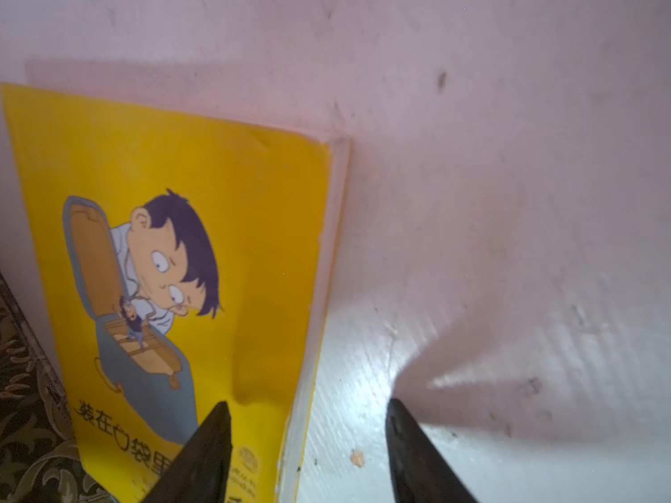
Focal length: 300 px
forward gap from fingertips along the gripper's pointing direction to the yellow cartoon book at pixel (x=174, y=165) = 3 cm
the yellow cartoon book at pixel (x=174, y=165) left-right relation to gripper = left
